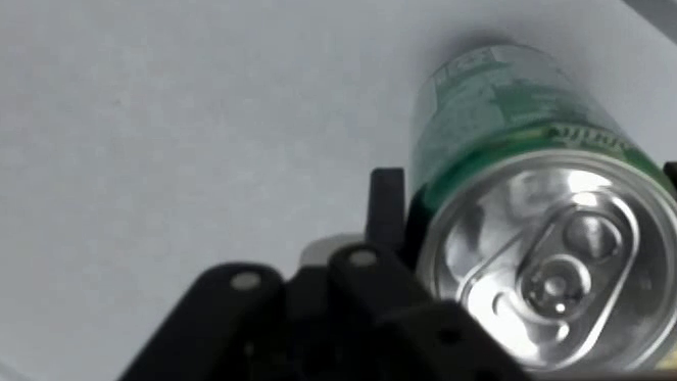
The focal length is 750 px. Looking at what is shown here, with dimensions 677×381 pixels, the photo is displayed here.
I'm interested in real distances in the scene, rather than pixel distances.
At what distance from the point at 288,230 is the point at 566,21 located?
0.122 meters

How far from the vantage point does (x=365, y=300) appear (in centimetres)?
11.0

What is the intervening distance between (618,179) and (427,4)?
11.7 centimetres

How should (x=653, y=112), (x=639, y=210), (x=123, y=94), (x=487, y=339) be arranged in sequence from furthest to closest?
(x=123, y=94)
(x=653, y=112)
(x=639, y=210)
(x=487, y=339)

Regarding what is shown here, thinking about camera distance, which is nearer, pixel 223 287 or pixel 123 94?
pixel 223 287

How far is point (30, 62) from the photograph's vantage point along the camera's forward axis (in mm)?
262

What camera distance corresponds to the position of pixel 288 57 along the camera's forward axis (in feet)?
0.819

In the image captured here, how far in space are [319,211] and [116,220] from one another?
2.95 inches

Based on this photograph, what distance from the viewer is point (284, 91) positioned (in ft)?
0.836

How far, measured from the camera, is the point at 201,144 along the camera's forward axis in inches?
10.49

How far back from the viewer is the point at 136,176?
0.902 ft

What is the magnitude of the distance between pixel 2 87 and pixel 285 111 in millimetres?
99

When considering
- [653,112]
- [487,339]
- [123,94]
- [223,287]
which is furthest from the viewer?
[123,94]

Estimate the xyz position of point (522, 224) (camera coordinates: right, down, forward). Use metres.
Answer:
(0.036, 0.007, 0.144)

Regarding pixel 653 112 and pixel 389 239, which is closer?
pixel 389 239

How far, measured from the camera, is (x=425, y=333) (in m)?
0.095

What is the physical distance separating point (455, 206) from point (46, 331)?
21.9cm

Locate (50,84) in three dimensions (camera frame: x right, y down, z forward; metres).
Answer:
(-0.099, -0.037, 0.264)

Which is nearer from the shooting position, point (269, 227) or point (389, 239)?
point (389, 239)

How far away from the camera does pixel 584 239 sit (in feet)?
0.468

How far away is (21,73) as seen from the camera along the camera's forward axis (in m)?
0.264

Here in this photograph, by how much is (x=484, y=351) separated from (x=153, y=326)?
9.07 inches

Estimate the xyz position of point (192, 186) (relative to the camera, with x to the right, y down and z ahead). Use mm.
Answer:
(-52, -2, 274)
